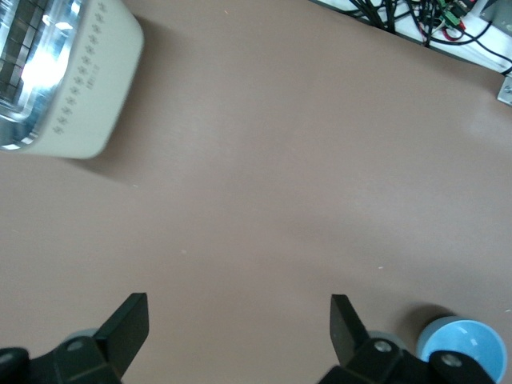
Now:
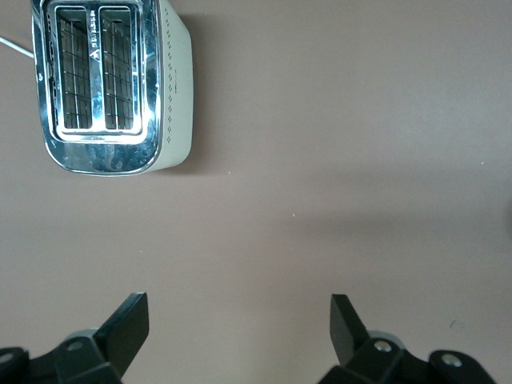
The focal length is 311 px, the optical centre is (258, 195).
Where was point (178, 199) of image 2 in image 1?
[75, 194]
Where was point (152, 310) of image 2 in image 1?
[3, 299]
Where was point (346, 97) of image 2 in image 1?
[274, 154]
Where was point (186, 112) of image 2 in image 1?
[105, 111]
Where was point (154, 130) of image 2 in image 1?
[37, 115]
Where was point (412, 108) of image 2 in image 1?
[333, 188]
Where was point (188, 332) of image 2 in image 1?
[33, 336]
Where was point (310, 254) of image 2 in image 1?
[188, 297]
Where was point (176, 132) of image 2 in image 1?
[78, 127]
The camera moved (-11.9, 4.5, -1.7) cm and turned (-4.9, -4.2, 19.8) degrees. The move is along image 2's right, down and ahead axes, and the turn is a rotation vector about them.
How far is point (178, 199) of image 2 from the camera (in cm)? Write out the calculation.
Same point in image 1: (75, 194)
Lens distortion: small
With the camera's turn undone = (75, 194) rotated by (4.9, 4.2, -19.8) degrees = (110, 224)
Parallax in x = 110 − 178 = -68 px
Pixels from centre = 110 − 258 = -148 px
Depth = (focal length × move right − pixels from centre × move ahead) / parallax = (311 × (-11.9) − (-148) × (-1.7)) / (-68) = (-3700.9 − 251.6) / (-68) = -3952.5 / (-68) = 58.1 cm
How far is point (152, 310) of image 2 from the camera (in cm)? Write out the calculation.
Same point in image 1: (3, 299)
Lens distortion: small
With the camera's turn undone = (3, 299) rotated by (4.9, 4.2, -19.8) degrees = (87, 336)
Parallax in x = 87 − 152 = -65 px
Pixels from centre = 87 − 258 = -171 px
Depth = (focal length × move right − pixels from centre × move ahead) / parallax = (311 × (-11.9) − (-171) × (-1.7)) / (-65) = (-3700.9 − 290.7) / (-65) = -3991.6 / (-65) = 61.4 cm
